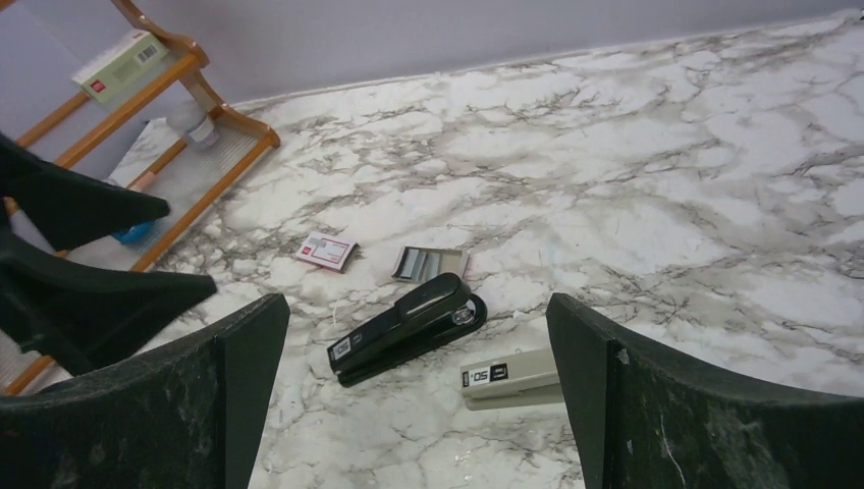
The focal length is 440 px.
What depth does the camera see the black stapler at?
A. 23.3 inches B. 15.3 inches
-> B. 15.3 inches
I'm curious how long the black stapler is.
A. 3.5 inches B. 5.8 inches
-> B. 5.8 inches
